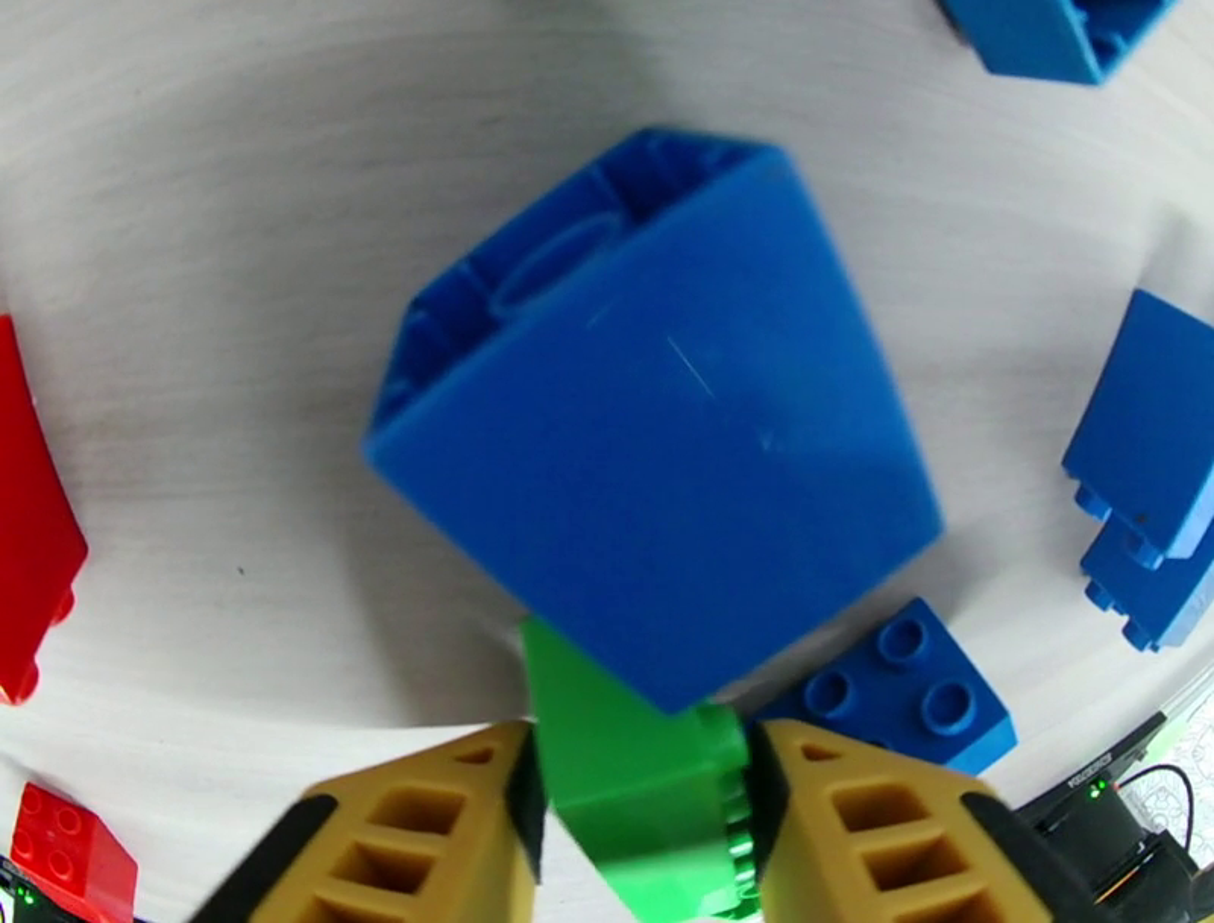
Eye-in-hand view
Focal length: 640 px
If someone dragged the small green brick at (642, 784) to the large blue lego at (638, 406), would that drag bring the object closer to the camera or farther from it?

closer

Would you say the large blue lego at (638, 406) is narrower than 2 cm? (yes/no)

no

which way does the large blue lego at (638, 406) move in the image to get to the small green brick at (642, 784), up or down?

down

